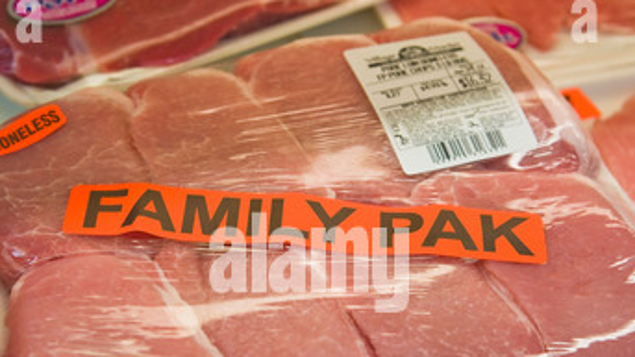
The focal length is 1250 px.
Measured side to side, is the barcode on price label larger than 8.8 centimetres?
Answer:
nope
